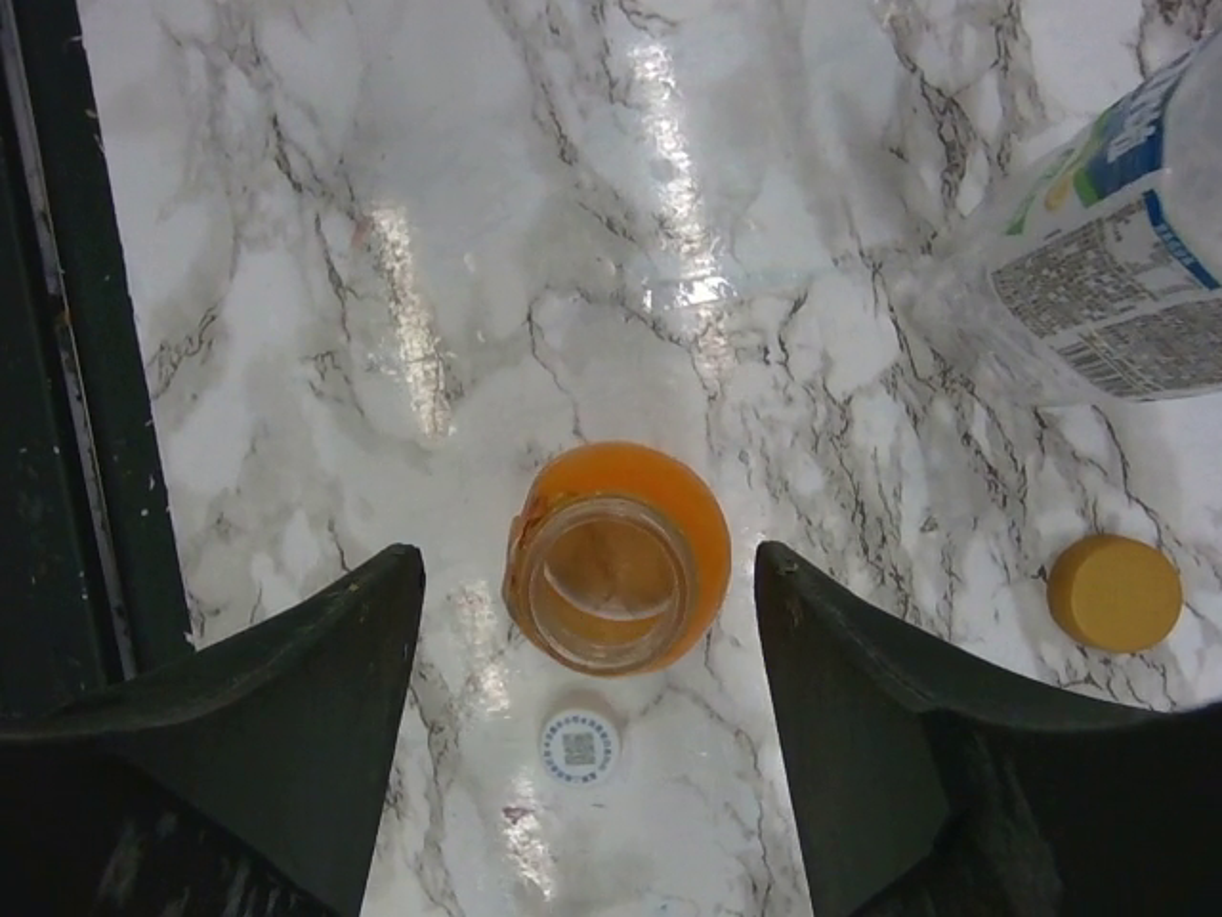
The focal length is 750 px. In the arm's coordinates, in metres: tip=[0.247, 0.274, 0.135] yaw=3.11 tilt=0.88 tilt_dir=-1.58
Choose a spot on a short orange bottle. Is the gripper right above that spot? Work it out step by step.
Short orange bottle: at (617, 568)
Spot straight below the gripper: (590, 552)
Gap right in the image ≈ 0.005 m
Gap up in the image ≈ -0.004 m
Image right, in the arm's axes = (cos(yaw), sin(yaw)) = (cos(3.11), sin(3.11)) = (-1.000, 0.032)
Image up, in the arm's axes = (-sin(yaw), cos(yaw)) = (-0.032, -1.000)
Move = gap right × image right + gap up × image up = 0.005 × (-1.000, 0.032) + (-0.004) × (-0.032, -1.000) = (-0.005, 0.004) m
Goal = tip + move = (0.247, 0.274) + (-0.005, 0.004) = (0.242, 0.278) m
Length of the move = √((-0.005)² + 0.004²) = 0.006 m
Lined up (within 0.02 m)? 0.006 < 0.02, so yes
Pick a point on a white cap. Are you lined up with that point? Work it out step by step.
White cap: at (579, 744)
Spot straight below the gripper: (590, 552)
Gap right in the image ≈ -0.012 m
Gap up in the image ≈ -0.078 m
Image right, in the arm's axes = (cos(yaw), sin(yaw)) = (cos(3.11), sin(3.11)) = (-1.000, 0.032)
Image up, in the arm's axes = (-sin(yaw), cos(yaw)) = (-0.032, -1.000)
Move = gap right × image right + gap up × image up = -0.012 × (-1.000, 0.032) + (-0.078) × (-0.032, -1.000) = (0.014, 0.078) m
Goal = tip + move = (0.247, 0.274) + (0.014, 0.078) = (0.261, 0.352) m
Length of the move = √(0.014² + 0.078²) = 0.079 m
Lined up (within 0.02 m)? 0.079 ≥ 0.02, so no
